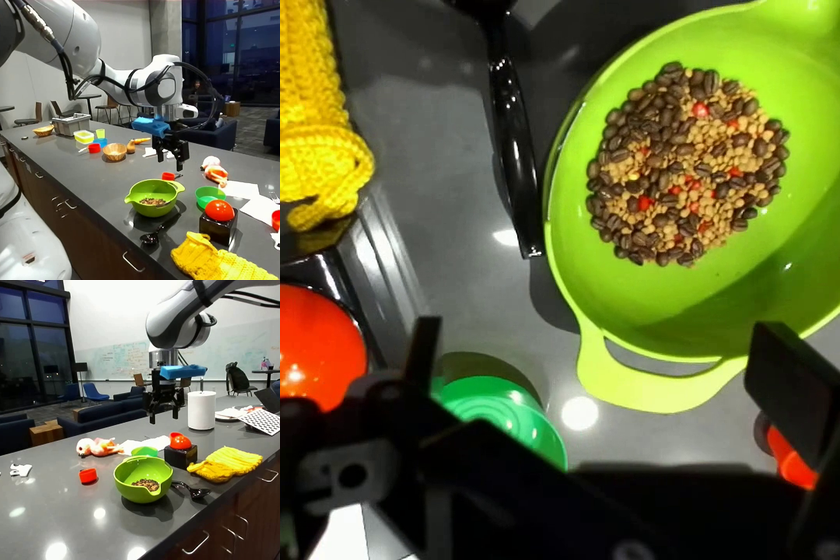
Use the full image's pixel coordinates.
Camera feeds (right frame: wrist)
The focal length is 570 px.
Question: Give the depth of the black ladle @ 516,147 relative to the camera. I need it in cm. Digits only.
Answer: 34.3

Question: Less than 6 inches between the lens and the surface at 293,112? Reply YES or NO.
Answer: NO

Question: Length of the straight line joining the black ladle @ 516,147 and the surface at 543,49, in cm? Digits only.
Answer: 6.1

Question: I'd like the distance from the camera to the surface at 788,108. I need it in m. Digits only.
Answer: 0.355

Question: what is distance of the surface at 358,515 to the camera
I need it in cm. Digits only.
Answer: 45.9

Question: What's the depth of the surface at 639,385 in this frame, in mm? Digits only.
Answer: 342

